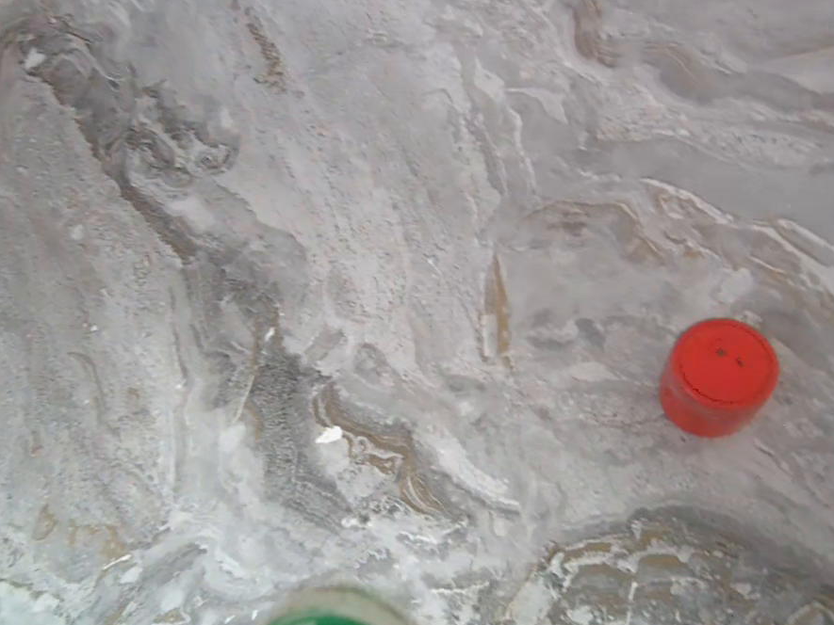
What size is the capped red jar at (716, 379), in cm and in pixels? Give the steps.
Actual size ≈ 4.3 cm
Edges: (688, 433), (746, 325)
Size in pixels = √((746 - 688)² + (433 - 325)²) = 123 px
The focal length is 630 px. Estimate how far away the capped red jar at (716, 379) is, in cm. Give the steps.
Depth = focal length · actual size / size in pixels = 630 · 4.3 / 123 = 22.0 cm
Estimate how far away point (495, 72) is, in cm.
35.0
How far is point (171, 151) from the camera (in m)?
0.408
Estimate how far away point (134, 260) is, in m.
0.381
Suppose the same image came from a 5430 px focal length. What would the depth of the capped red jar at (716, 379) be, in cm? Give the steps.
Depth = focal length · actual size / size in pixels = 5430 · 4.3 / 123 = 189.8 cm
